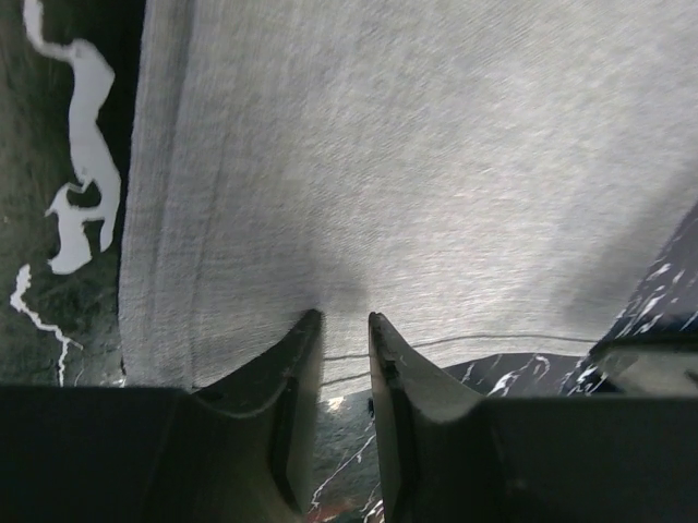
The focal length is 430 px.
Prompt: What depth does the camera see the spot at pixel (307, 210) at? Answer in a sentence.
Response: From the lens, the spot at pixel (307, 210) is about 12.2 cm away.

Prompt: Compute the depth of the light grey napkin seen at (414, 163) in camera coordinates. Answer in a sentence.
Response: Looking through the camera, the light grey napkin seen at (414, 163) is about 13.0 cm away.

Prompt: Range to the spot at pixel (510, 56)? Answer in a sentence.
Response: Seen from the camera, the spot at pixel (510, 56) lies at a depth of 12.3 cm.

